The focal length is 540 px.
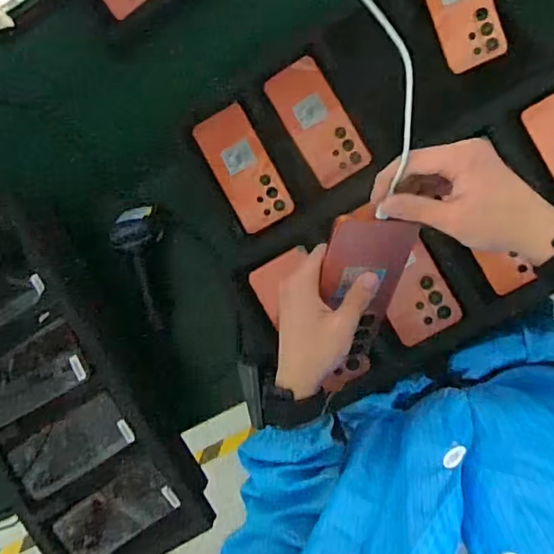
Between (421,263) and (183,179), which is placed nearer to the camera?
(421,263)

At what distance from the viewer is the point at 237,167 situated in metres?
0.766

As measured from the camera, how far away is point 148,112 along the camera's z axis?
30.86 inches

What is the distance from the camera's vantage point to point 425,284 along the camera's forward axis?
2.074 ft

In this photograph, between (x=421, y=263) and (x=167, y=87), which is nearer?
(x=421, y=263)

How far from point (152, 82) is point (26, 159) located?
8.22 inches

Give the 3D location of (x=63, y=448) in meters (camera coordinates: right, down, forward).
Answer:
(-0.287, 0.230, 0.723)

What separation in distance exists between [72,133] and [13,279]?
0.221 metres

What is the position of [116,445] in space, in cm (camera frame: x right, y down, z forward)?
(-21.3, 22.4, 71.5)

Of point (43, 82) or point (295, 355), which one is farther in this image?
point (43, 82)

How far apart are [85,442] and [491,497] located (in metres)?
0.558

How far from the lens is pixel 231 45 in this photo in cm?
78.2

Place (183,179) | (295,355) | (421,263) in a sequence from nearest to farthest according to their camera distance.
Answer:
1. (295,355)
2. (421,263)
3. (183,179)

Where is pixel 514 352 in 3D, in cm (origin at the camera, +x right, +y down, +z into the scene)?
(26.1, 8.3, 59.2)

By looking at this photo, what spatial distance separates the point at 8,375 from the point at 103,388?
0.425 feet

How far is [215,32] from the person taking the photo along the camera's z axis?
785 millimetres

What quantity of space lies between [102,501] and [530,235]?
0.626 m

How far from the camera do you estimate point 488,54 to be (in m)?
0.726

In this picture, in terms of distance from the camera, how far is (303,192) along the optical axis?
76.1 centimetres

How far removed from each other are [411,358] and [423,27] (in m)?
0.458

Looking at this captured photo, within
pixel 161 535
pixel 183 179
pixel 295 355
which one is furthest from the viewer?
pixel 183 179

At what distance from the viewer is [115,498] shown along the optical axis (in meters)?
0.720

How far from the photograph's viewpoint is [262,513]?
0.460 m
